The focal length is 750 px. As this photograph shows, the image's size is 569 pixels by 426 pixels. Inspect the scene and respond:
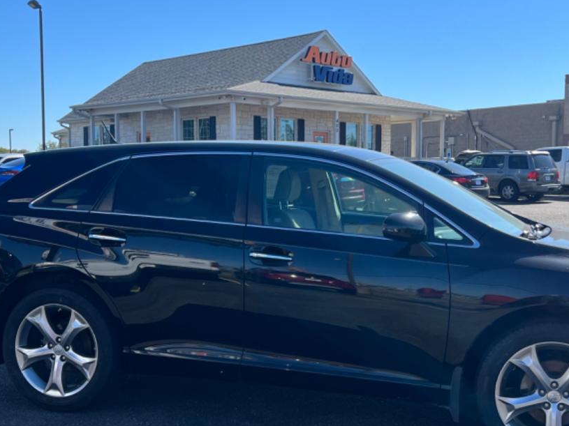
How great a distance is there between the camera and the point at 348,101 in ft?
90.2

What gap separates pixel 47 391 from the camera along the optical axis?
4.70 metres

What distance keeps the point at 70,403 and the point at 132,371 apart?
427 mm

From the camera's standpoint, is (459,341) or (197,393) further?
(197,393)

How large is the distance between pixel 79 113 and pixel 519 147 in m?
28.5

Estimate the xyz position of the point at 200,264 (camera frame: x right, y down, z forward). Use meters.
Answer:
(-0.50, 0.31, 4.44)

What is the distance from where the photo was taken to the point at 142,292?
4.55 metres

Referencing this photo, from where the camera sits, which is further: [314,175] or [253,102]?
[253,102]

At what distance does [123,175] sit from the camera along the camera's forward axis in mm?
4898

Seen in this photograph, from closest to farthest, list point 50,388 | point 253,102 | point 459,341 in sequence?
point 459,341
point 50,388
point 253,102

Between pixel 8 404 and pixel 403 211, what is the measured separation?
9.45 feet

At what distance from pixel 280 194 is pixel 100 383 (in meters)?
1.62

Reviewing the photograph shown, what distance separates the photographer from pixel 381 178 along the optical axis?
14.3ft

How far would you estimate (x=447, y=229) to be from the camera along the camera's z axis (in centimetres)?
413

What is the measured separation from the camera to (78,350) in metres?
4.73

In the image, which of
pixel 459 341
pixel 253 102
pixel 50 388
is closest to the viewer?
pixel 459 341

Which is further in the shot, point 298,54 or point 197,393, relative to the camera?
point 298,54

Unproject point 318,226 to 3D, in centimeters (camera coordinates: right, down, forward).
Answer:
(20, 8, 438)

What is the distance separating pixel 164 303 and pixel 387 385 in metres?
1.42

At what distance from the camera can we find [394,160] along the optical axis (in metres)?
4.87

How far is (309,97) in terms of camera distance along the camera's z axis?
26.2 m

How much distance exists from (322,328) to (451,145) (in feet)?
156

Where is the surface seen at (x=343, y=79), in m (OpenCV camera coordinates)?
(2.35, -5.33, 30.24)
